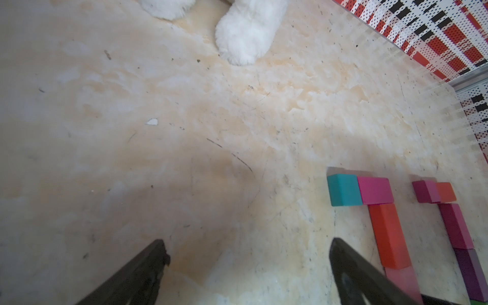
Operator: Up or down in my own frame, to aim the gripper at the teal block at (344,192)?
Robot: down
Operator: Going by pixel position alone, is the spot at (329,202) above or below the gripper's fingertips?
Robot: above
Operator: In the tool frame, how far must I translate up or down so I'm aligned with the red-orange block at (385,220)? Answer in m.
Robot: down: 0.060
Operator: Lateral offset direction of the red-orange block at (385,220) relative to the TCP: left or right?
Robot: right
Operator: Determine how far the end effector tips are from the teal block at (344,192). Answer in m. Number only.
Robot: 0.125
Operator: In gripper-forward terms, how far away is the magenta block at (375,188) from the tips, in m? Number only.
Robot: 0.093
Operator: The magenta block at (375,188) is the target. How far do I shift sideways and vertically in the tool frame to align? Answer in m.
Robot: right: 0.146, then down: 0.036
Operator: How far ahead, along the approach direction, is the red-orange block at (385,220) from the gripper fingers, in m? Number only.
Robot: 0.072
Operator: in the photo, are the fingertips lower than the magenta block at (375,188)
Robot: yes
